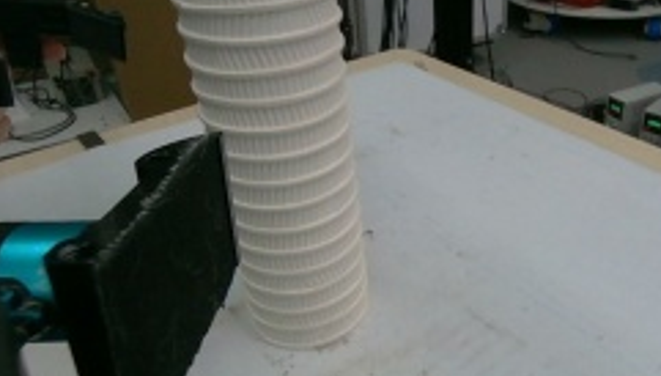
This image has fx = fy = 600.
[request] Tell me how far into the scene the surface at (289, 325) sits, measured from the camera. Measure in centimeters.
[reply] Around 35.7 cm.
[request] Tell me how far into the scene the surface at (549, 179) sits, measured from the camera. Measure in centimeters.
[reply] Around 49.7 cm.
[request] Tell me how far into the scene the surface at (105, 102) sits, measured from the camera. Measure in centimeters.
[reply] Around 234.8 cm.
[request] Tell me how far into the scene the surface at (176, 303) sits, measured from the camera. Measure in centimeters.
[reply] Around 8.6 cm.
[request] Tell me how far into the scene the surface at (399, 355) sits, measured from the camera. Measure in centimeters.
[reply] Around 35.0 cm.
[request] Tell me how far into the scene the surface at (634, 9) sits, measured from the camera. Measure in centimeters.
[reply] Around 261.8 cm.
